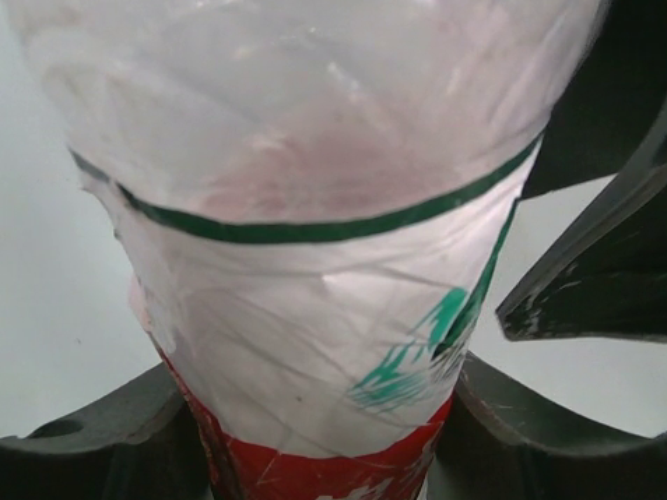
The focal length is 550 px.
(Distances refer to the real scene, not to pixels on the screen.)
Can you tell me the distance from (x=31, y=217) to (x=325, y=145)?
1.024 ft

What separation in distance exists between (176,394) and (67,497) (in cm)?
4.0

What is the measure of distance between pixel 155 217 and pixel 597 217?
0.424 feet

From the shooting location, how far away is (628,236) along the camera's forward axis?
0.478ft

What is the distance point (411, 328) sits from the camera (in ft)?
0.219

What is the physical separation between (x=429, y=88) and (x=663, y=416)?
0.380 metres

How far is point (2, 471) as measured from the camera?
4.4cm

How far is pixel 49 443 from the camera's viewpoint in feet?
0.221

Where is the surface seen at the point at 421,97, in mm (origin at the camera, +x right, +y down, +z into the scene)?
(9, -15, 55)

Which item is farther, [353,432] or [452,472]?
[452,472]

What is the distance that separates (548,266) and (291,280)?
0.126 metres

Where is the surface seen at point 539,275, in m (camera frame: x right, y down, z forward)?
(0.064, 0.008, 0.169)

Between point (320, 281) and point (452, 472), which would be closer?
point (320, 281)

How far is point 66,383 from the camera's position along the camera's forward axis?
0.947ft

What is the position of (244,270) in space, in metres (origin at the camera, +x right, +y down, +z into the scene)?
(-0.010, 0.002, 0.060)

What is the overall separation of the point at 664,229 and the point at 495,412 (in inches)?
3.50

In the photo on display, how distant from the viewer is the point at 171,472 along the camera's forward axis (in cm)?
8.6

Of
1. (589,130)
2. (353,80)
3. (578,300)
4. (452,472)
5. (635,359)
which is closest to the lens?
(353,80)

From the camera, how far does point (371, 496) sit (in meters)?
0.087

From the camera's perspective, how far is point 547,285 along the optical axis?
166mm

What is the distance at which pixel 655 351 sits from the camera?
364mm

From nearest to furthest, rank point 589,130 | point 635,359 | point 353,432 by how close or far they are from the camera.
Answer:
point 353,432 < point 589,130 < point 635,359

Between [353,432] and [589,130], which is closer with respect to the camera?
[353,432]
